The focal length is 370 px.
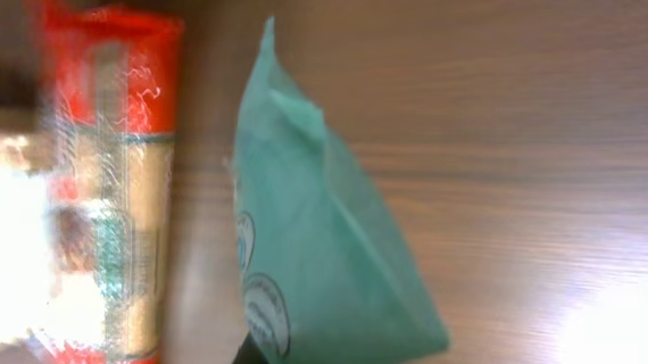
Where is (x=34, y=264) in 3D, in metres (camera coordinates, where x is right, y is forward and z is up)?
(-0.212, 0.258, -0.060)

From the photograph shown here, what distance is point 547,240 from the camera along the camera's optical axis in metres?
0.187

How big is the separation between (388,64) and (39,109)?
248 millimetres

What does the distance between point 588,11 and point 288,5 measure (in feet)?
0.438

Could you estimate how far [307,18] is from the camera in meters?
0.188

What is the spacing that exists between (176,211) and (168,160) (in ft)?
0.118

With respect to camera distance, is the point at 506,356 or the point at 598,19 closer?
the point at 598,19

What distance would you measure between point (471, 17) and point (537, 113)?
53 millimetres

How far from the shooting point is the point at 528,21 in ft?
0.535

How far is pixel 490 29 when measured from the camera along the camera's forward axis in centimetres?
16.8

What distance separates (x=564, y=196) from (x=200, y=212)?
206mm

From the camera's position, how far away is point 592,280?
0.611ft

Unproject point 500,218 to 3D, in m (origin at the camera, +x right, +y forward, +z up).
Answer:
(0.089, 0.190, -0.019)

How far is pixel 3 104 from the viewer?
0.872 ft

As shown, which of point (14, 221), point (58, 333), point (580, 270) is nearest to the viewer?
point (580, 270)

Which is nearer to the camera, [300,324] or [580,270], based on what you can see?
[300,324]

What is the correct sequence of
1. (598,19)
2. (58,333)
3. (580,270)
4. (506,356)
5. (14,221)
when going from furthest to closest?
(58,333) > (14,221) > (506,356) > (580,270) > (598,19)

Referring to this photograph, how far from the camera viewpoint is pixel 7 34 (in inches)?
9.70

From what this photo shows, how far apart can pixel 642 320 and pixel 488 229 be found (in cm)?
8.3

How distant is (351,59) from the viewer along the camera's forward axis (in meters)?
0.188

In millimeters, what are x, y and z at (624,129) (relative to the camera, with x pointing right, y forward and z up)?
(130, 165, 23)

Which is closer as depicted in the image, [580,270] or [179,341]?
[580,270]

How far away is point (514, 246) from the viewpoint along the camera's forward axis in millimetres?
192
